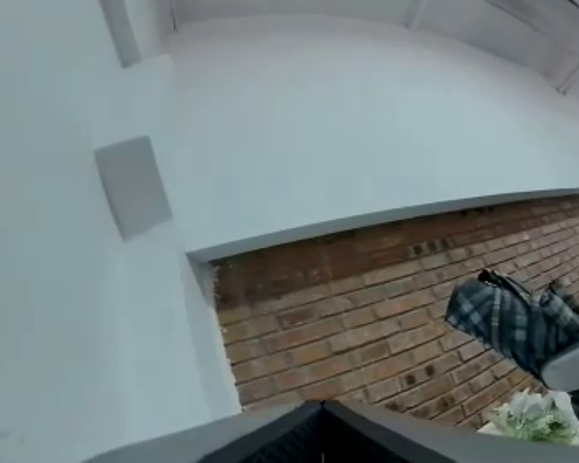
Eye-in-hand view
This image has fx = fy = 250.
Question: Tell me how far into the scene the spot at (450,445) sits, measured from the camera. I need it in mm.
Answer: 49 mm

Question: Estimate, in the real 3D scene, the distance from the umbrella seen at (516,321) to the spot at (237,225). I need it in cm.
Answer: 65.5 cm

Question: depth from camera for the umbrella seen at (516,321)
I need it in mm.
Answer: 138 mm

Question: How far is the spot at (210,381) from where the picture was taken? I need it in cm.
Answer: 51.3 cm

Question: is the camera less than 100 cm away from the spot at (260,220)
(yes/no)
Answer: yes

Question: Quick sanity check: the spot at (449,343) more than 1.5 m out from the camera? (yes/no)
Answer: no

